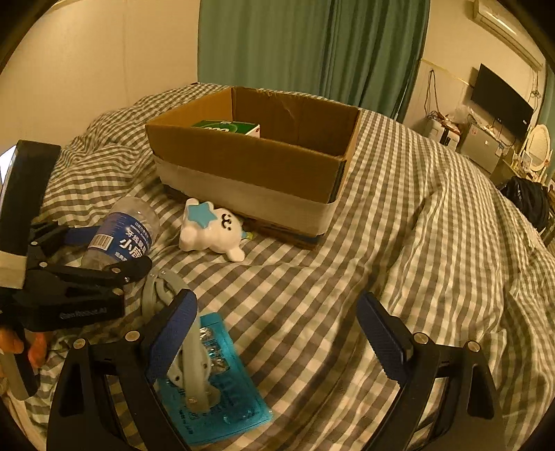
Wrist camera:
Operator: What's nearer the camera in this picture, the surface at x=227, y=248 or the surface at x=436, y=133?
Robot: The nearer one is the surface at x=227, y=248.
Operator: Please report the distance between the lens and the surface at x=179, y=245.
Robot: Depth: 18.3 centimetres.
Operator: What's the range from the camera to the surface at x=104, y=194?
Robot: Depth: 23.3 centimetres.
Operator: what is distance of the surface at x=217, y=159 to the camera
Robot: 18.0 centimetres, roughly.
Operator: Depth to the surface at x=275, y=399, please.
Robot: The camera is 11.8 centimetres from the surface at x=275, y=399.
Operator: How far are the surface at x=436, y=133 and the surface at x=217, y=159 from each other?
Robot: Close to 179.5 centimetres.
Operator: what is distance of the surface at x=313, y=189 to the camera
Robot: Around 16.8 centimetres.
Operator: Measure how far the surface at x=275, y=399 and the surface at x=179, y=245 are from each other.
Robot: Somewhere around 15.3 centimetres.
